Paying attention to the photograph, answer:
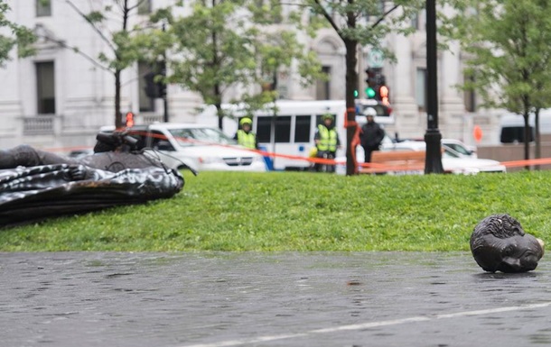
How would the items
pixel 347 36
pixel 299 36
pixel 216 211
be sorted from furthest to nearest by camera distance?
1. pixel 299 36
2. pixel 347 36
3. pixel 216 211

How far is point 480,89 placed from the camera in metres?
44.4

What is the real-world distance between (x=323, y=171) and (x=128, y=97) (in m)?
19.6

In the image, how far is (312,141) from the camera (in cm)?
4772

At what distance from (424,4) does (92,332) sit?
65.5 feet

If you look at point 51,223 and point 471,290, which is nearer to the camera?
point 471,290

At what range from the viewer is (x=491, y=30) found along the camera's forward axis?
40.5 metres

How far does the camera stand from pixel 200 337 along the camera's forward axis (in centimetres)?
778

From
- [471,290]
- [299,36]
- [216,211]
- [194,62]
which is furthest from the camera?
[299,36]

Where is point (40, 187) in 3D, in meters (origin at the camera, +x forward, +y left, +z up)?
(18.64, 2.99, -0.17)

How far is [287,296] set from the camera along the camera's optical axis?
393 inches

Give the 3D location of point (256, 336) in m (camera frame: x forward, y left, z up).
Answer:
(7.75, 0.10, -0.86)

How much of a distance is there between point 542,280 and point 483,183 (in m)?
8.35

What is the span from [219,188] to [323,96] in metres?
44.8

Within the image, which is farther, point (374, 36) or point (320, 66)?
point (320, 66)

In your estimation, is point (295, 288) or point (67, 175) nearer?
point (295, 288)

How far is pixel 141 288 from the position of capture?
36.5 ft

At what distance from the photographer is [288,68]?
6062cm

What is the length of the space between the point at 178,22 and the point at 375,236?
26807 millimetres

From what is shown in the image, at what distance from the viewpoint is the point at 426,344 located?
7.23m

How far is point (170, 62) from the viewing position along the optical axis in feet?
148

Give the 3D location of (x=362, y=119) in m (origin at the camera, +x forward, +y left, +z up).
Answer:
(47.28, -2.81, 1.75)

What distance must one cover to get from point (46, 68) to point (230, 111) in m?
16.6
